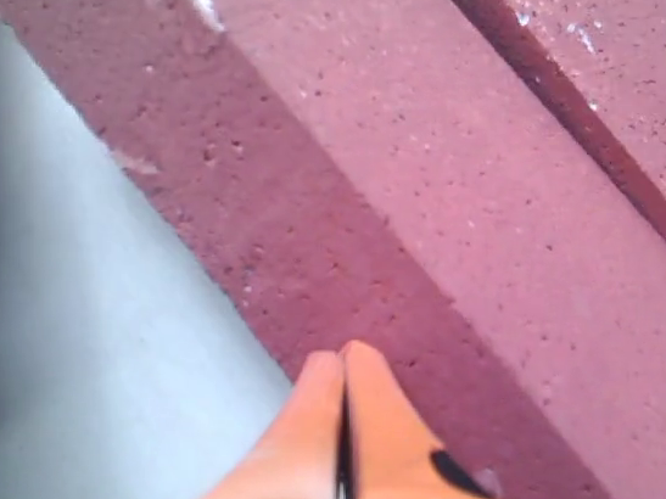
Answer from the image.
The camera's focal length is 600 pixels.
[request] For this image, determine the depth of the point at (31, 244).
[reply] 0.202 meters
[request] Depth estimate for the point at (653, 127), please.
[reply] 0.192 meters
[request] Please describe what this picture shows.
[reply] The picture shows a close view of a reddish, pitted, brick-like surface with a groove, beside a smooth pale area, with a pair of orange gripper fingers in the foreground.
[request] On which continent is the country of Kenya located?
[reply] Kenya is located on the continent of Africa.
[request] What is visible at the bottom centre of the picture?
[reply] Orange gripper fingertips
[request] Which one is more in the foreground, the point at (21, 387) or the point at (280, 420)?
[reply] The point at (280, 420)
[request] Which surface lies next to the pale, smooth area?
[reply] The reddish, pitted surface
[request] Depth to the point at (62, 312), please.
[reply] 0.198 meters
